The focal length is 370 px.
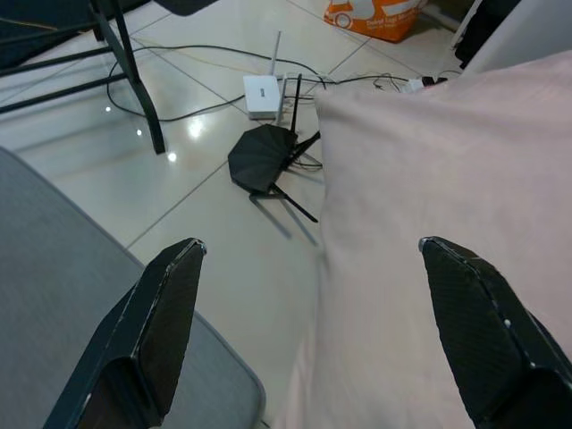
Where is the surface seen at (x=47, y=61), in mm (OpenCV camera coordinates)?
(-624, -395, 937)

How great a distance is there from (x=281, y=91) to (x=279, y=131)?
0.576 ft

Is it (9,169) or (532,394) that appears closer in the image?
(532,394)

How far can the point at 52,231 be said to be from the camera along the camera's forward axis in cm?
44.3

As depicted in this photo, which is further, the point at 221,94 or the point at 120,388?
the point at 221,94

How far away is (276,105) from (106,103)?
469mm

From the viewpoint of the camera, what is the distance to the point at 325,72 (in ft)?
3.837

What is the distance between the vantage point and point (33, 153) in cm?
89.2

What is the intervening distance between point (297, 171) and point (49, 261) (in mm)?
639

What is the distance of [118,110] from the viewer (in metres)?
0.994

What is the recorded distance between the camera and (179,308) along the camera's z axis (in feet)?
0.286

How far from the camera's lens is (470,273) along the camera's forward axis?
0.086 m

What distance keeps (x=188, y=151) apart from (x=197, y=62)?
1.157 ft

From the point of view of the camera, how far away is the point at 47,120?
0.948 m

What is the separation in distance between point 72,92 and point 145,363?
1.035 metres

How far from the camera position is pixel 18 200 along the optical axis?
1.524 ft

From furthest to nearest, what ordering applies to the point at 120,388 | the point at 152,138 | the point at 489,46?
the point at 152,138, the point at 489,46, the point at 120,388

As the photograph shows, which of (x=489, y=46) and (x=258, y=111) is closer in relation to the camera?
(x=489, y=46)

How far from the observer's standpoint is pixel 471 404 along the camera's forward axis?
0.271 feet

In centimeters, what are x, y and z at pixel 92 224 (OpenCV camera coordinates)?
(-24.9, 1.4, 45.9)

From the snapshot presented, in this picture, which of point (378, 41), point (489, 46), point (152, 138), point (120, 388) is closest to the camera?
point (120, 388)

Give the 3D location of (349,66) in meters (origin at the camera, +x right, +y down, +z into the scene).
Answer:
(0.199, -0.486, 1.200)

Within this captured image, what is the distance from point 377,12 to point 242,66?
1.643 feet
